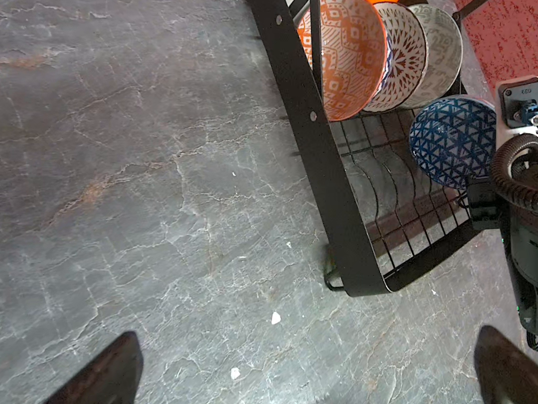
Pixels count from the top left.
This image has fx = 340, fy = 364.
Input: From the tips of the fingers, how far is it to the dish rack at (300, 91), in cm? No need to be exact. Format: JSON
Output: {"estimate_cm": 24}
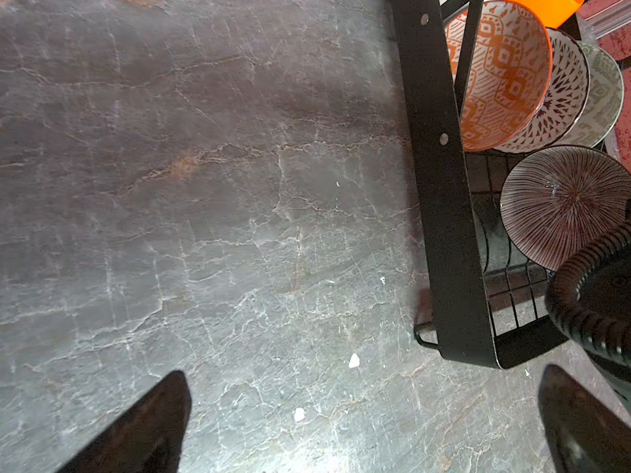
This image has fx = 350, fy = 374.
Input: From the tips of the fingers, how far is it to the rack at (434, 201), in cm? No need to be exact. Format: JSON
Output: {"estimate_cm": 19}
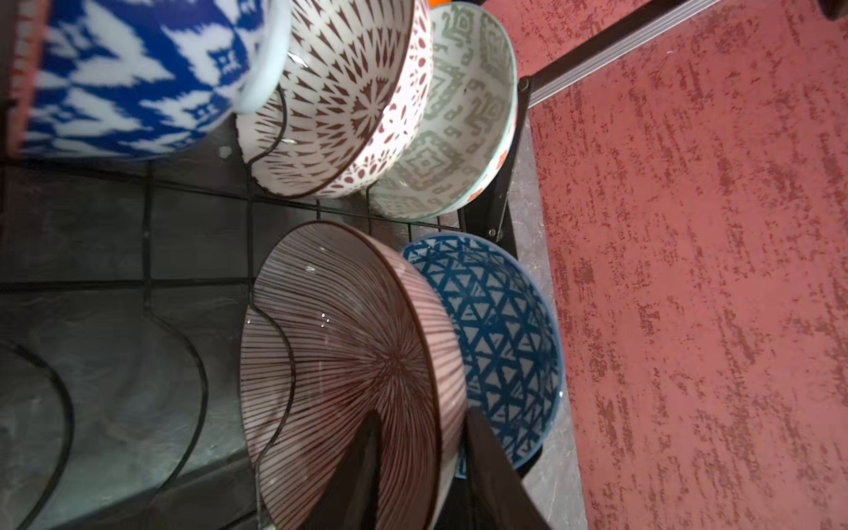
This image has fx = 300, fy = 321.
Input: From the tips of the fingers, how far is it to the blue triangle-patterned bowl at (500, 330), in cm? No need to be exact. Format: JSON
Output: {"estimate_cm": 8}
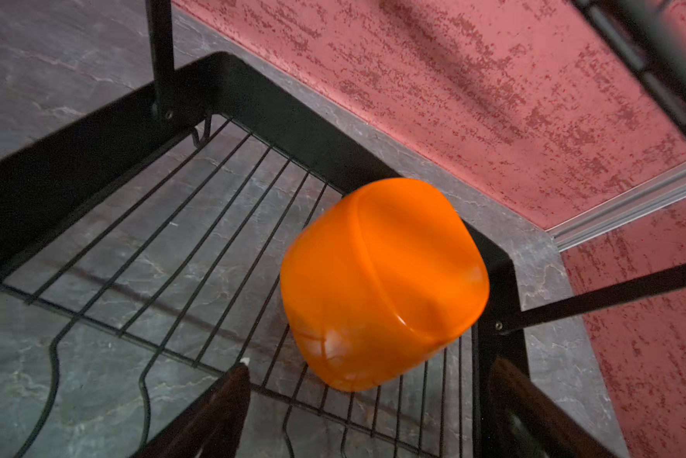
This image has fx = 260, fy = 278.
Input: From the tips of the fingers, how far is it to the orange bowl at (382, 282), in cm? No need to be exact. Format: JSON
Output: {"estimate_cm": 3}
